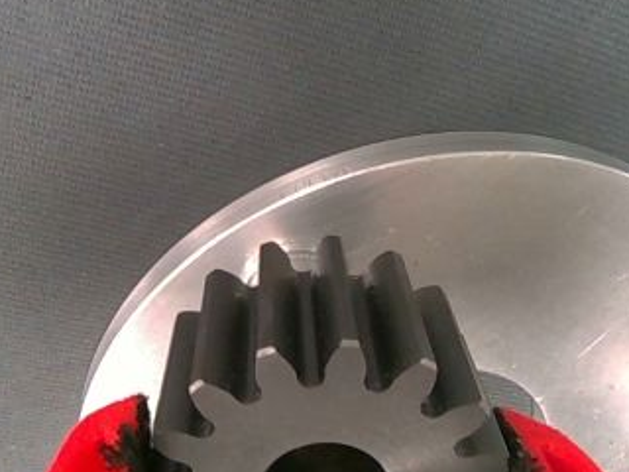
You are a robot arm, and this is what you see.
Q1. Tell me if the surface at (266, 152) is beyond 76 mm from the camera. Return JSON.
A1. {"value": true}

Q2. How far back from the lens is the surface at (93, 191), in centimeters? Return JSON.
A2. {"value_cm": 12.0}

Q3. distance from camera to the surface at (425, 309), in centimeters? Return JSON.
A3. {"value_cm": 9.5}

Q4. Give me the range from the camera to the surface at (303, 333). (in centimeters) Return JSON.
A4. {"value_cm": 8.4}

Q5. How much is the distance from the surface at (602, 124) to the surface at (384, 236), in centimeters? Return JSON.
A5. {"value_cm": 4.1}

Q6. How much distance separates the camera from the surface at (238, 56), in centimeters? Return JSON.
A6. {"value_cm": 11.4}

